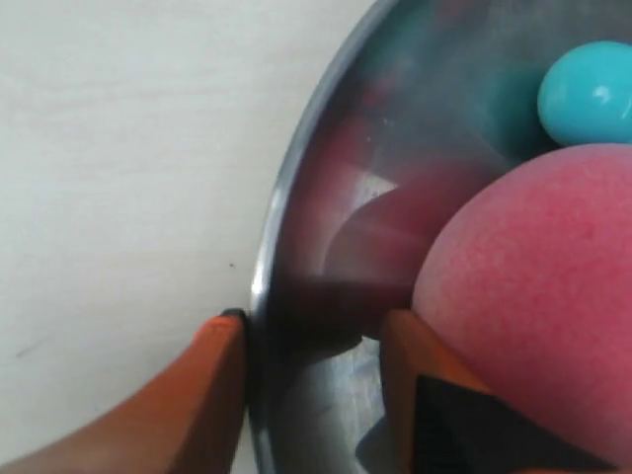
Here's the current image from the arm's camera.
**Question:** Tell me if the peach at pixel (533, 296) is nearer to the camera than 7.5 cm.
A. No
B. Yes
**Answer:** A. No

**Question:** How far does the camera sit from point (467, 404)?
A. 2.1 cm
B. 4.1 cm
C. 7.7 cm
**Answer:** C. 7.7 cm

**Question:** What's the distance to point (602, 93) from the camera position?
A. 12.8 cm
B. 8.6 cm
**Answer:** A. 12.8 cm

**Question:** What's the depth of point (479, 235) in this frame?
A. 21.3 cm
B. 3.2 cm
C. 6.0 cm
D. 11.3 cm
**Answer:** D. 11.3 cm

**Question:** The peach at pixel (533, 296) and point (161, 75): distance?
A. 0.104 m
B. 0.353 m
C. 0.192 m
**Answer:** A. 0.104 m

